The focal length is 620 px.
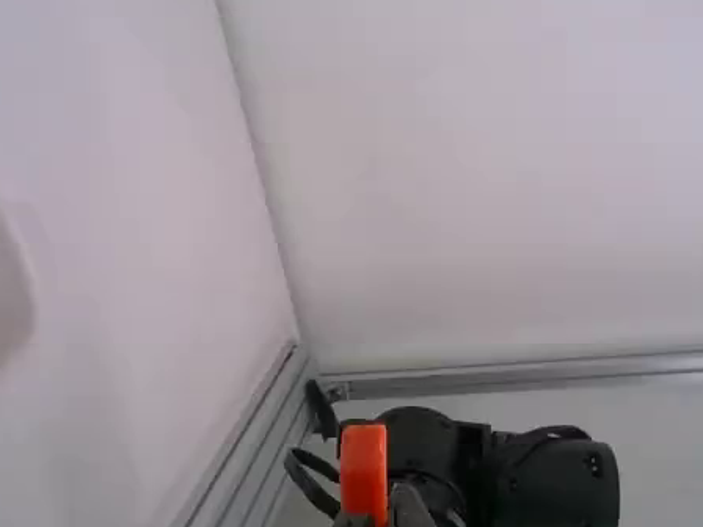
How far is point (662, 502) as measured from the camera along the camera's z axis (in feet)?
2.482

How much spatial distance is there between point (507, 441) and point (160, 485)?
0.433 m

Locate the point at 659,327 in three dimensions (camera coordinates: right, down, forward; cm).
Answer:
(47.6, 9.8, 91.7)

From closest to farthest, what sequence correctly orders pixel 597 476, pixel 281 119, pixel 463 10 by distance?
pixel 597 476 < pixel 463 10 < pixel 281 119

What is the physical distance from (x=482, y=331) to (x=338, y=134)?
0.387m

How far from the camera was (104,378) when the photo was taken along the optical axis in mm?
556

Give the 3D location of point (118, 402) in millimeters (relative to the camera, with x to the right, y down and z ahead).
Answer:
(-216, 129, 572)

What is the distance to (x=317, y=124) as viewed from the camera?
919 millimetres

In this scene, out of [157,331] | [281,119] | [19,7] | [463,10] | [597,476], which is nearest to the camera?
[597,476]

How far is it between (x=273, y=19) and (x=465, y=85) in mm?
283

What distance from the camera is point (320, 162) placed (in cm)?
93.9

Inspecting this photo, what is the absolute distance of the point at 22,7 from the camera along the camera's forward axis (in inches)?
20.49

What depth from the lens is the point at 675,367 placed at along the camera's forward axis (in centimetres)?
89.9

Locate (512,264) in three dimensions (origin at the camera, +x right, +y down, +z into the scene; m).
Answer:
(0.247, 0.001, 0.933)

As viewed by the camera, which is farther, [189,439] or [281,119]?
[281,119]

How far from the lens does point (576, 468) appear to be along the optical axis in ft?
0.936

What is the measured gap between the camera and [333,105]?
0.903 m

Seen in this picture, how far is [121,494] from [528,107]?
26.94 inches

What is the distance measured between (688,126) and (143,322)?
0.726m

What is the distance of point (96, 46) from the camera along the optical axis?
606mm

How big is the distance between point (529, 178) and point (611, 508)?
2.166 ft

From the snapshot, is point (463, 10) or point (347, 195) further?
point (347, 195)

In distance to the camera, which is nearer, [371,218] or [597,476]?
[597,476]
